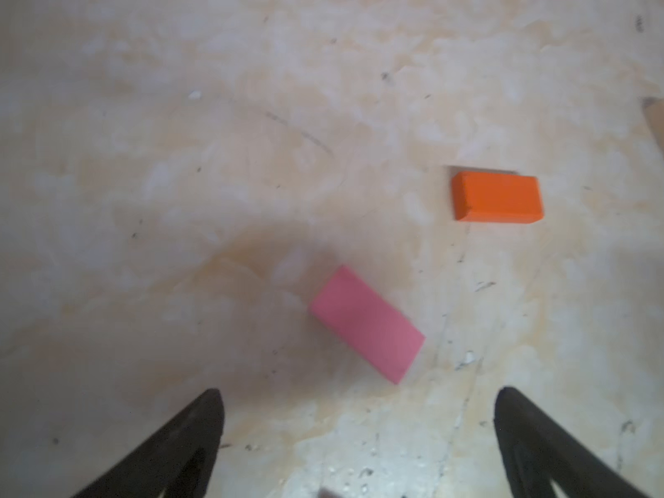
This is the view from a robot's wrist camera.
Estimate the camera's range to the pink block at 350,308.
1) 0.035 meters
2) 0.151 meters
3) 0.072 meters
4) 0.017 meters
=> 2)
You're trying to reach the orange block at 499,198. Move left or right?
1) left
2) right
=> 2)
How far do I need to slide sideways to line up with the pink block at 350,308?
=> 0.004 meters left
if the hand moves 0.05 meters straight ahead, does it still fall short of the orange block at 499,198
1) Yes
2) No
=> 1)
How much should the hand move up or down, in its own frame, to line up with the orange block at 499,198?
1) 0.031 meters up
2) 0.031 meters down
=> 1)
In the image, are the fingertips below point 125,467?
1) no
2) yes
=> 1)
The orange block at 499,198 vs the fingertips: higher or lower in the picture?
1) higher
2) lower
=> 1)
